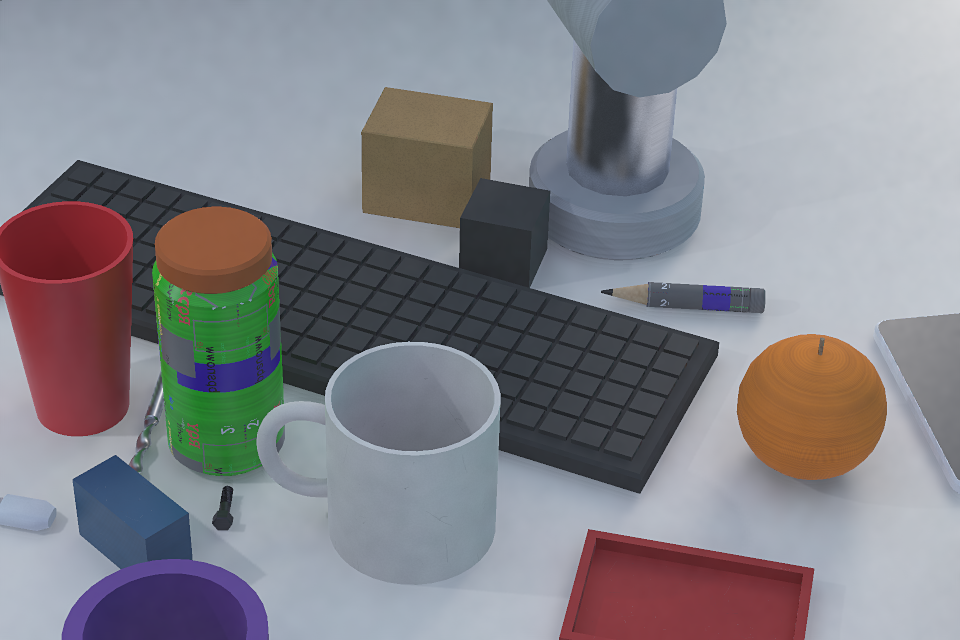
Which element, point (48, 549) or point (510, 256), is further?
point (510, 256)

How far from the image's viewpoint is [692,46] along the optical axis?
120.7 centimetres

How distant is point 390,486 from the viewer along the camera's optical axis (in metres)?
1.02

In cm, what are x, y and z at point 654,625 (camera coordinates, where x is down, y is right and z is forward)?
(15.3, 8.7, 103.9)

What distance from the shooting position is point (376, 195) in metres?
1.31

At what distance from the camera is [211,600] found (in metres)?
1.00

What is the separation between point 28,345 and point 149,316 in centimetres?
11.4

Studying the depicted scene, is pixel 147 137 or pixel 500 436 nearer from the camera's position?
pixel 500 436

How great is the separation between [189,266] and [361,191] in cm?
31.3

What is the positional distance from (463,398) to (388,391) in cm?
4.0

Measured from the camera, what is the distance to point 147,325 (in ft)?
3.94

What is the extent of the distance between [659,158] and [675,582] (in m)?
0.31

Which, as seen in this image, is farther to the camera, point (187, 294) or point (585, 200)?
point (585, 200)

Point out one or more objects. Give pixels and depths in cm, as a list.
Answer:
- block [504, 231]: 123.7 cm

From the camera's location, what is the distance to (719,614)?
1046mm

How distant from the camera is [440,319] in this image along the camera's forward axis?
120.6 centimetres

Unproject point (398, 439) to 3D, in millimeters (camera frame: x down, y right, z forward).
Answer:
(64, -44, 1112)

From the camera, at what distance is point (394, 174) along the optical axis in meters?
1.29
